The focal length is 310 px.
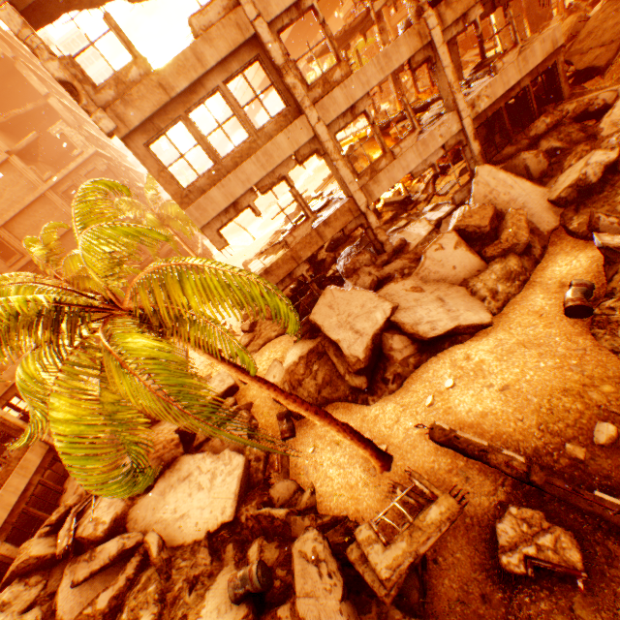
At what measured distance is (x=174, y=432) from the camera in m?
11.8

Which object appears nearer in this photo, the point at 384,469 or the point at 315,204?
the point at 384,469

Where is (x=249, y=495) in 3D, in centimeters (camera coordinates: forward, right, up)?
(962, -188, -576)

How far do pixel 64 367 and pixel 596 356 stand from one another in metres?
10.2

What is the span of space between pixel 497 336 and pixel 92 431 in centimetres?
901

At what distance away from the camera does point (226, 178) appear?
376 inches

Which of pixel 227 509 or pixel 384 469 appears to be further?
pixel 227 509

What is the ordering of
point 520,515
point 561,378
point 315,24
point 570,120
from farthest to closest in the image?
point 315,24 > point 570,120 > point 561,378 > point 520,515

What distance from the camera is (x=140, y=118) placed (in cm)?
844

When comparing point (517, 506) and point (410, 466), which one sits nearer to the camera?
point (517, 506)

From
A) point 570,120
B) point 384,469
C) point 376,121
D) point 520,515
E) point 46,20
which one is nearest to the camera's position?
point 520,515

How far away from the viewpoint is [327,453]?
30.5 feet

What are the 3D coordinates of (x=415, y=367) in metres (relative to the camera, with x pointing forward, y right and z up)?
(9.13, 3.10, -1.70)

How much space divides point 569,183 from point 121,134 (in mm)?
13106

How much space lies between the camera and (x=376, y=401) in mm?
9289

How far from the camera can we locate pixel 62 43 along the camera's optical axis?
56.8 m

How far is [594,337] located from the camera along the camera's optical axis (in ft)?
22.8

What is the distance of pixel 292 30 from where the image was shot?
40.1 m

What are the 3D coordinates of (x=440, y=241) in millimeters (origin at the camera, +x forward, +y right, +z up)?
(10656, 4479, 2348)

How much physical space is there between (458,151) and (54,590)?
78.2 ft

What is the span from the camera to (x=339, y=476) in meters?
8.46

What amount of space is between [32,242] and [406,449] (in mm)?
17692

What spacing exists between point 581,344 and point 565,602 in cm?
489
